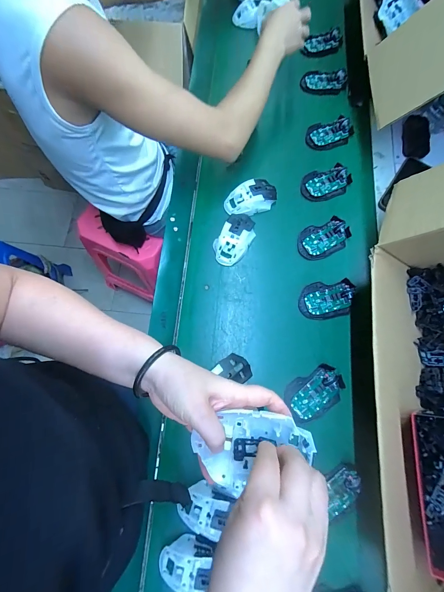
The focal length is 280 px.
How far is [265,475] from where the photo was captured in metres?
0.202

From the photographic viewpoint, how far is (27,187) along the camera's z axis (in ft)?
4.879

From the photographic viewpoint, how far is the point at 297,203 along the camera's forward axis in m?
0.615

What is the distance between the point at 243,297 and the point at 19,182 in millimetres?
1576

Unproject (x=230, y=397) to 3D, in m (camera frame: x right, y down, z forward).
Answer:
(0.008, 0.096, 0.262)

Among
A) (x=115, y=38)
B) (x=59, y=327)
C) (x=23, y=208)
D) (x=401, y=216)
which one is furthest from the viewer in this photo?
(x=23, y=208)

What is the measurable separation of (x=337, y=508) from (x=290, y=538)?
37.0 cm

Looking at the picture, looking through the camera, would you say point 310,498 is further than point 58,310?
No

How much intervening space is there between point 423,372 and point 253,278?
340mm

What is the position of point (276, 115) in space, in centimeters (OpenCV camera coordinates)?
(13.3, -44.0, 67.4)

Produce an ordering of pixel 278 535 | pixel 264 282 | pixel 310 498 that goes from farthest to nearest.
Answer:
1. pixel 264 282
2. pixel 310 498
3. pixel 278 535

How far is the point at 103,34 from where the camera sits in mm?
376

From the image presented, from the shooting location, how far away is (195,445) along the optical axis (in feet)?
0.890

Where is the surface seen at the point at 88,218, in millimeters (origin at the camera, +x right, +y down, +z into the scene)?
(-435, -252, 906)

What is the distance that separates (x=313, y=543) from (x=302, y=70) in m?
0.936

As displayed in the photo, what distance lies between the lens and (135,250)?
859 millimetres

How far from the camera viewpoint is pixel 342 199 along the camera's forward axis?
0.621 metres

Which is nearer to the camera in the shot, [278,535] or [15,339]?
[278,535]

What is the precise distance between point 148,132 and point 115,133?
0.371ft

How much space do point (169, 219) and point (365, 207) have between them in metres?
0.431

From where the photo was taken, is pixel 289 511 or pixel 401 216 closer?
pixel 289 511

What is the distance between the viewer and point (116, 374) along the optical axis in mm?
277

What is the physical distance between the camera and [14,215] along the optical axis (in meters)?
1.545
